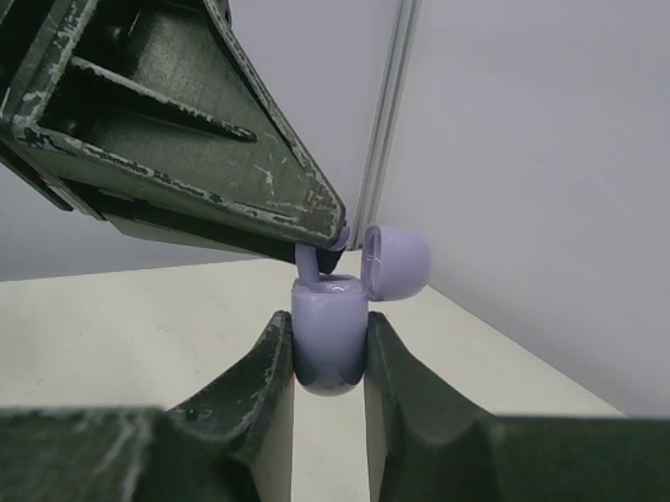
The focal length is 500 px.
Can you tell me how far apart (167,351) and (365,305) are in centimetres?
46.9

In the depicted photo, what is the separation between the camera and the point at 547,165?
2.202ft

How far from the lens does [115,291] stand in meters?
0.64

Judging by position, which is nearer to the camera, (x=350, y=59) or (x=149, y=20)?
(x=149, y=20)

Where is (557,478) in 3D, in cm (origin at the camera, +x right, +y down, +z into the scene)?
(1.4, 1.5, 3.1)

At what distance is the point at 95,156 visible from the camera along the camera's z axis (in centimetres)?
11.9

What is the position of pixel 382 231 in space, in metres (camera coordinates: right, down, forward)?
(0.012, -0.005, 0.125)

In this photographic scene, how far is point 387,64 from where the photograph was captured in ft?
2.94

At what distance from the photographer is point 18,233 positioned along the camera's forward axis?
2.230ft

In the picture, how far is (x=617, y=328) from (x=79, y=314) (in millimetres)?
650

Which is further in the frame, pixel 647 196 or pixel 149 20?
pixel 647 196

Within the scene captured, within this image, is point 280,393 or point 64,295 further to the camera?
point 64,295

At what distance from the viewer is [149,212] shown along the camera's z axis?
157 millimetres

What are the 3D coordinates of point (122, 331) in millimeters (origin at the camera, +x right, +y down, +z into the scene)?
(-243, 92, 562)

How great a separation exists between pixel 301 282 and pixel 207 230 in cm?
4.3

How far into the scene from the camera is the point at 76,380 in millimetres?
474

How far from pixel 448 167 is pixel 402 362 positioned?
75.5 centimetres

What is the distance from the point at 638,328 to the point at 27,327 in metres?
0.70

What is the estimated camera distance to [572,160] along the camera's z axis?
64.0 centimetres

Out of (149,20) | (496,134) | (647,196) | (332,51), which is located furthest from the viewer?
(332,51)

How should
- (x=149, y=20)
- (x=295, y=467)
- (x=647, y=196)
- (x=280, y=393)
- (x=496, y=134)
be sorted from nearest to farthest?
(x=280, y=393) → (x=149, y=20) → (x=295, y=467) → (x=647, y=196) → (x=496, y=134)

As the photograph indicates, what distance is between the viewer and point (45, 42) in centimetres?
12.2

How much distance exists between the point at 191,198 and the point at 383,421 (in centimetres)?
7.3
